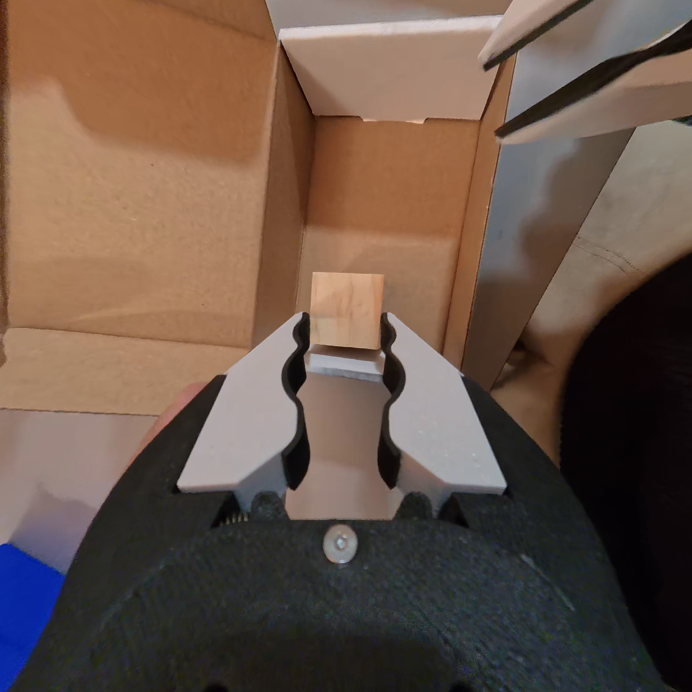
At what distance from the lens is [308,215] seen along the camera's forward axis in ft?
0.630

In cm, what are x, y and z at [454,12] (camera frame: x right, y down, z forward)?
(6.2, -19.1, 16.6)

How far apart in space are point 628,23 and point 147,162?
0.251 metres

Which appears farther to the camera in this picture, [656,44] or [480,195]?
[480,195]

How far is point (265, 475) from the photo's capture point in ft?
0.216

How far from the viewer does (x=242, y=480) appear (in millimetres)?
64

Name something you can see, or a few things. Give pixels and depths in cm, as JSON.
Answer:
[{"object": "pale wooden cube", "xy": [346, 307], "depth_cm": 14.7}, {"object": "open brown mailer box", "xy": [385, 209], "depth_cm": 18.3}]

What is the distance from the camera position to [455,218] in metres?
0.176

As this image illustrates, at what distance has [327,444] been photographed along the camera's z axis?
8.12 inches

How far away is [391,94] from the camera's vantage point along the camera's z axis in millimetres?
157

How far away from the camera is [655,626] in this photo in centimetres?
18.5

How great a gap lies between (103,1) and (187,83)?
1.48 inches

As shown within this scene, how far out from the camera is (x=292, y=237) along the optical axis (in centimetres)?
17.9

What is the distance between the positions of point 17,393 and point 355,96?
0.675 ft

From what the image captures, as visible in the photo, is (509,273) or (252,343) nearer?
(252,343)

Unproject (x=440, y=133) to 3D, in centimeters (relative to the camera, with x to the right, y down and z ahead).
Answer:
(5.6, -12.6, 17.2)

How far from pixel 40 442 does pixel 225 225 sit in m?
0.281
